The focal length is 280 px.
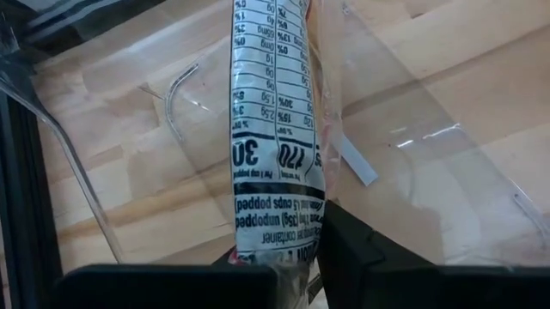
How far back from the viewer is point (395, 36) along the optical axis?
177 millimetres

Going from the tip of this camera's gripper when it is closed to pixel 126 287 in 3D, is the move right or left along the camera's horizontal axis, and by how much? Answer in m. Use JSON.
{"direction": "left", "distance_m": 0.029}

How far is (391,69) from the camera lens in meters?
0.175

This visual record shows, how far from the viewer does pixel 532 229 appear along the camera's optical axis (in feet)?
0.488

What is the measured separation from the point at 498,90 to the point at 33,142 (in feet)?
1.066

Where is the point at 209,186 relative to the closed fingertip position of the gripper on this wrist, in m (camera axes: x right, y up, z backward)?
(-0.056, -0.001, -0.078)

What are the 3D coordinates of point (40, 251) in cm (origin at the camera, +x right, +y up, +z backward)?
(-16.7, -6.6, -19.4)

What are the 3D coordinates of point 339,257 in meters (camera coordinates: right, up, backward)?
(0.016, -0.027, -0.073)

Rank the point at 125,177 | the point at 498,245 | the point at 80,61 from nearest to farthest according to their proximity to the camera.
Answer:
the point at 498,245 < the point at 125,177 < the point at 80,61

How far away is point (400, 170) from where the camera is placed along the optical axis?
0.165 metres

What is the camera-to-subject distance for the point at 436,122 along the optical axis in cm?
16.5

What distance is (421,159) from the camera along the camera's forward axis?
16.4 cm

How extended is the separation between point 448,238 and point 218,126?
157mm

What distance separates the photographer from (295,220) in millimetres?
73

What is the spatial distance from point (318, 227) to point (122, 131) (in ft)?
0.600

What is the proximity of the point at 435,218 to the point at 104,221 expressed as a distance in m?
0.219

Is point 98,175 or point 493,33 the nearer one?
point 493,33

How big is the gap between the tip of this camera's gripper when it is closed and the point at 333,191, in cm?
6.6

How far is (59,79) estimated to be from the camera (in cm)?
22.5

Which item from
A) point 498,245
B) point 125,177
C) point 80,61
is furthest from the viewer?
point 80,61

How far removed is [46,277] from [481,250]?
0.277 meters

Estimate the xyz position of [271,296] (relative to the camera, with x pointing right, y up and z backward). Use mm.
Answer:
(-1, -19, -38)

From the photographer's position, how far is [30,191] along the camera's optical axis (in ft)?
0.663

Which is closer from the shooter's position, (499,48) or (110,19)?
(499,48)

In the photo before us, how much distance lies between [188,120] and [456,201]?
17.7cm

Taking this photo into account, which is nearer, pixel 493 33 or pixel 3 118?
pixel 493 33

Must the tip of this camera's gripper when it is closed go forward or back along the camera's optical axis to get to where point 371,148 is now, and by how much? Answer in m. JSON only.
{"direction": "forward", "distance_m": 0.061}
